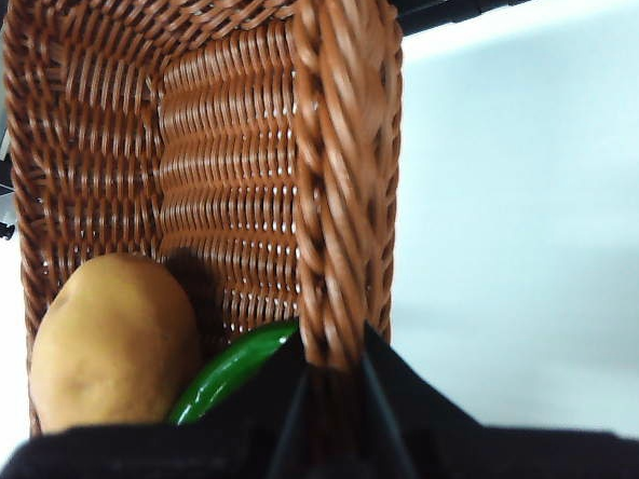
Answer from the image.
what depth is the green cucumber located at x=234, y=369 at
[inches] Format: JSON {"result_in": 6.8}
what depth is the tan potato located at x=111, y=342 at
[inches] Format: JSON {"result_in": 7.2}
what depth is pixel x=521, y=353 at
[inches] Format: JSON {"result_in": 11.8}
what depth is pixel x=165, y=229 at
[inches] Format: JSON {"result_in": 10.0}
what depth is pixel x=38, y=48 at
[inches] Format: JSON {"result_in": 9.0}
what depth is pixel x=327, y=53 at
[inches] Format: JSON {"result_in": 4.1}
